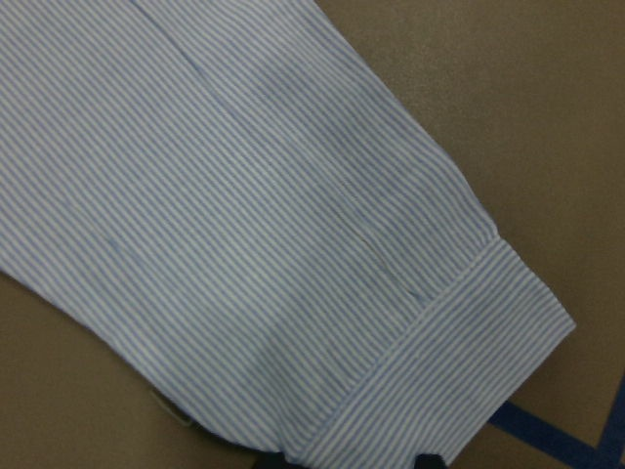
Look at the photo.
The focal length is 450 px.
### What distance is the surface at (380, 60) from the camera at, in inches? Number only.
6.9

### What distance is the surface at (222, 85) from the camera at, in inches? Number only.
6.5

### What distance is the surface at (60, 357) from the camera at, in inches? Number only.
5.8

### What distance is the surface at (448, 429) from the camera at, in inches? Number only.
5.9

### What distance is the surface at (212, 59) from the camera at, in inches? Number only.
6.5

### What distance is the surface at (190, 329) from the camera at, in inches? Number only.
5.8

